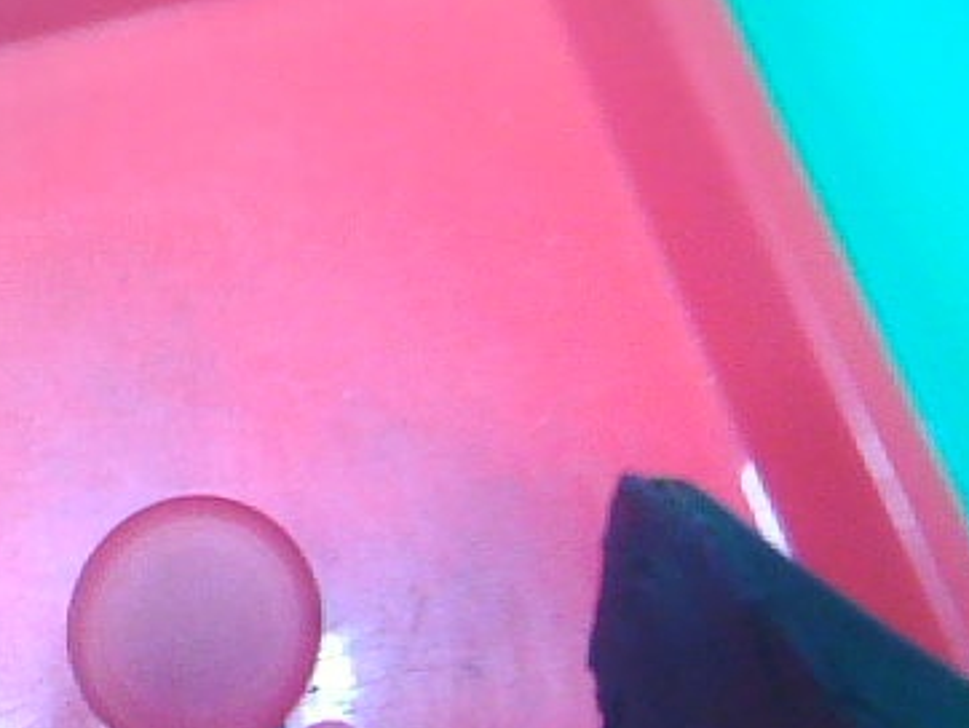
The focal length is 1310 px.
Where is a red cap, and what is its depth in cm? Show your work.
Pixel: (194, 622)
Endpoints: (77, 677), (315, 580)
Apparent size = √((315 − 77)² + (677 − 580)²) = 257 px
Real size ≈ 3.7 cm
Depth = focal length × real size ÷ apparent size = 1310 × 3.7 ÷ 257 = 18.9 cm
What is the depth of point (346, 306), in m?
0.291
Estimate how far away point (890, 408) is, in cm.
26.6
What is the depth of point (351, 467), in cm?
27.8
